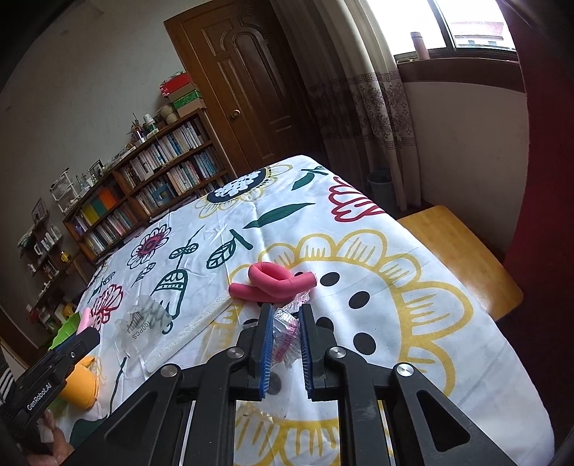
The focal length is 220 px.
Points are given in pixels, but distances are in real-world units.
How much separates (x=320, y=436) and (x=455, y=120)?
3.731 ft

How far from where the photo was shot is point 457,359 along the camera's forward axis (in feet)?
0.36

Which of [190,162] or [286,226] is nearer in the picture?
[286,226]

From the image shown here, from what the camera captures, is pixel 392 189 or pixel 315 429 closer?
pixel 315 429

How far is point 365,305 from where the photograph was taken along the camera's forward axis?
17.6 centimetres

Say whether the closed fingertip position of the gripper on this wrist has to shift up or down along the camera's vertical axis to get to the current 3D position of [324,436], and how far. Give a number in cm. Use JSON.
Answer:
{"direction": "down", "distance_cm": 8.8}

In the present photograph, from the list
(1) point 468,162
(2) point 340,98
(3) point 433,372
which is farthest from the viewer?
(2) point 340,98

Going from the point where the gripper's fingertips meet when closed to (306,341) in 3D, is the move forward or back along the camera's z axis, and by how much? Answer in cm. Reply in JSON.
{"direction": "back", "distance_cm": 3.9}

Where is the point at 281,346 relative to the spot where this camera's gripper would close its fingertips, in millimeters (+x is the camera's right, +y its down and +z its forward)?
(-5, 18, -10)

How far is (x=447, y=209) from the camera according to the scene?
0.78m

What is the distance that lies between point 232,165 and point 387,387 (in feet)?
5.90

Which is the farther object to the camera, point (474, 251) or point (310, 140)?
point (310, 140)

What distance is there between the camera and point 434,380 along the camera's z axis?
0.11 meters

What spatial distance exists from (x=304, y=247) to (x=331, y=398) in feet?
0.64

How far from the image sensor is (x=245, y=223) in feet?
1.15

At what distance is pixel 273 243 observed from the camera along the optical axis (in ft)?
0.93

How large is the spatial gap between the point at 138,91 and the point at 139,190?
2.740 feet

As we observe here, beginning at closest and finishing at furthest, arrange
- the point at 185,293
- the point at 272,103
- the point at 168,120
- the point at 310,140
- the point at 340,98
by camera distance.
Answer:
the point at 185,293
the point at 340,98
the point at 168,120
the point at 272,103
the point at 310,140

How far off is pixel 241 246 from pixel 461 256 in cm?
72.3

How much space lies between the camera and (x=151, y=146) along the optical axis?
1268 millimetres

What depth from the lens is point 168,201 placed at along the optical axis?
151.4 centimetres

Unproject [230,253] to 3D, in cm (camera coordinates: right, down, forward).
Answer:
(-8.1, 0.1, 30.3)

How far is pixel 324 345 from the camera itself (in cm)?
8.6

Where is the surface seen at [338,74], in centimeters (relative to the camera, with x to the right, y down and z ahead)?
(31.6, -112.2, 102.9)

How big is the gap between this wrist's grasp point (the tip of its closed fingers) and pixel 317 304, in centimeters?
7.0

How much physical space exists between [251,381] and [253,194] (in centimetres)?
40.0

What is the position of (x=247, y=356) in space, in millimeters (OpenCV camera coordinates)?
(-16, 40, 78)
